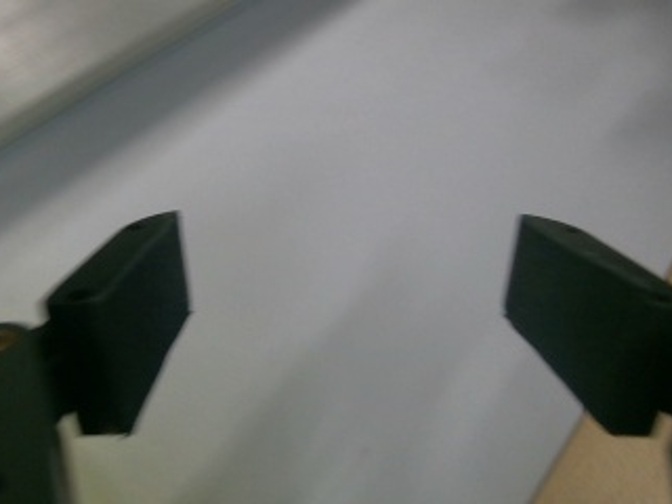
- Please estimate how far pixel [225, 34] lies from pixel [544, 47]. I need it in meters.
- 0.171 m
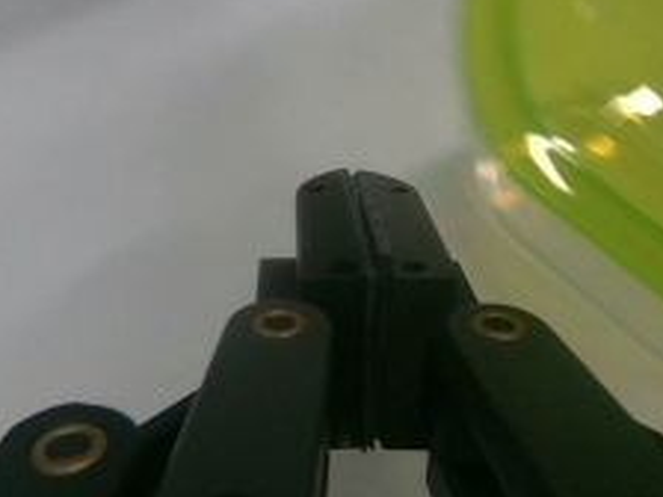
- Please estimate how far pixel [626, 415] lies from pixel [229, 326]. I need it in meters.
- 0.044 m
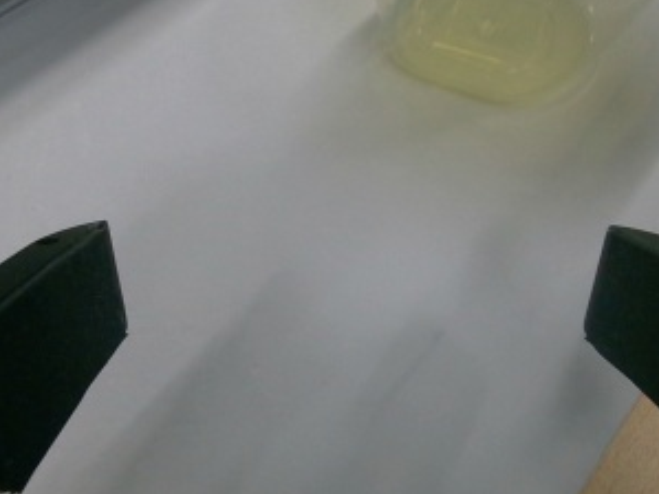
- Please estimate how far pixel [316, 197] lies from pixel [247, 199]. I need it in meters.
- 0.021 m
